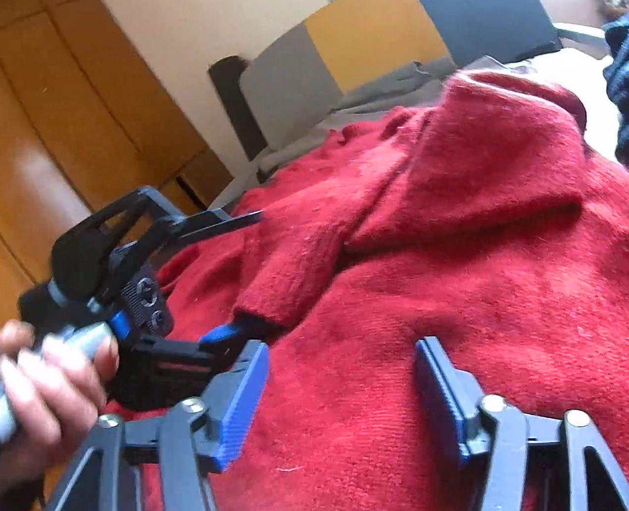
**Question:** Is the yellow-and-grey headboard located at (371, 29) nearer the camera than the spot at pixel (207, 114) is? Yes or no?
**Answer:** yes

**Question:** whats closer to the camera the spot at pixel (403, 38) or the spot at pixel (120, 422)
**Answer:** the spot at pixel (120, 422)

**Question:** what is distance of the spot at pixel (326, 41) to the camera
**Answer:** approximately 83.8 centimeters

